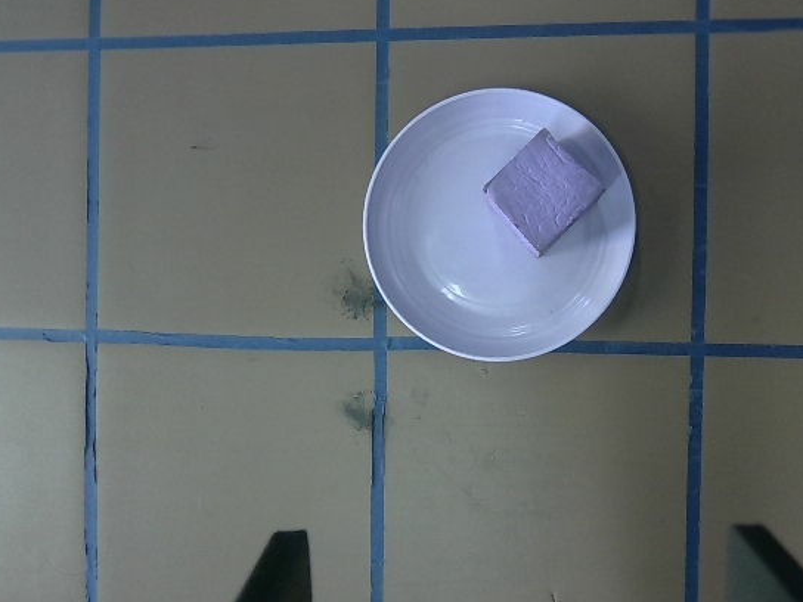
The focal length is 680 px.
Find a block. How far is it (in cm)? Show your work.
Position in the image: (543, 191)
Endpoints: (511, 160), (574, 223)
Size in pixels = √((574 − 511)² + (223 − 160)²) = 89 px
True size ≈ 5.9 cm
Distance from the camera = focal length × true size / size in pixels = 680 × 5.9 / 89 = 45.1 cm
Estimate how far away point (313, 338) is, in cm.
53.9
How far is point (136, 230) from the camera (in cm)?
55.3
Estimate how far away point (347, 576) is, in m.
0.540
